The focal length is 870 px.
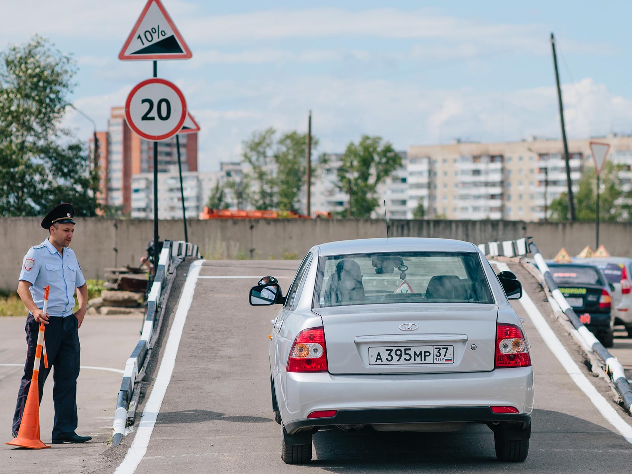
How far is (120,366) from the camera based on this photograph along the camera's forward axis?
12847 mm

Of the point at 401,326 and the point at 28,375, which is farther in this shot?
the point at 28,375

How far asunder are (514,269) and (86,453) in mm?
8920

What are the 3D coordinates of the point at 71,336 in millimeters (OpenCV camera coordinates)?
(-2096, 850, 7514)

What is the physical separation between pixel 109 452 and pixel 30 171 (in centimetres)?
2941

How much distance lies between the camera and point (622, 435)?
23.7 feet

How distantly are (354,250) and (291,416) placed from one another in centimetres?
137

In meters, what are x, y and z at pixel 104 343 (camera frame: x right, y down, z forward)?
(-3.82, 1.92, 15.81)

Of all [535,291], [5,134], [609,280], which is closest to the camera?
[535,291]

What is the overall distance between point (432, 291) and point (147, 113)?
18.1ft

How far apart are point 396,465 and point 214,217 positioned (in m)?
32.4

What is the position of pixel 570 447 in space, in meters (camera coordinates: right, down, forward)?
(1.95, 1.61, 6.67)

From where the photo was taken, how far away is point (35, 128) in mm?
35012

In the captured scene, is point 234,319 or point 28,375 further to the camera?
point 234,319

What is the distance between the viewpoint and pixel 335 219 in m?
32.8

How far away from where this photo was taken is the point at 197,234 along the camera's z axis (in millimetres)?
31920

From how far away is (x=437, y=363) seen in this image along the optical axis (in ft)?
18.4

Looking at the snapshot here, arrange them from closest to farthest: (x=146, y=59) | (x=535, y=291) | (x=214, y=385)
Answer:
(x=214, y=385), (x=146, y=59), (x=535, y=291)

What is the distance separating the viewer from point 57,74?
34.7m

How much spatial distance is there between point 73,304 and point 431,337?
11.1 ft

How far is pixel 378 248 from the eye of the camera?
647cm

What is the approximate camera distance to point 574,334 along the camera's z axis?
10737 millimetres

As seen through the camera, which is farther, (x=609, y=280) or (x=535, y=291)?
(x=609, y=280)
